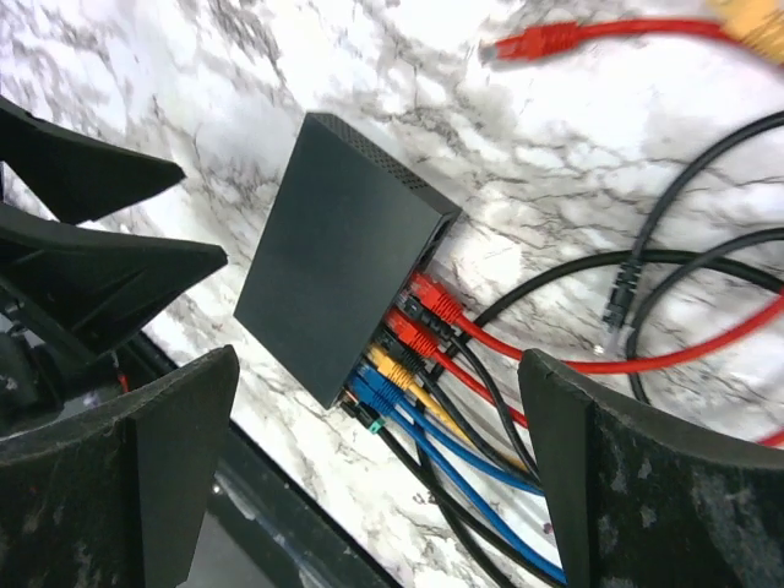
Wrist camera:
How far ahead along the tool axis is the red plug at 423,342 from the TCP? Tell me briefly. 7.6 cm forward.
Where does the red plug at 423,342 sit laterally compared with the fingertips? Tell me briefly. 2.2 cm to the right.
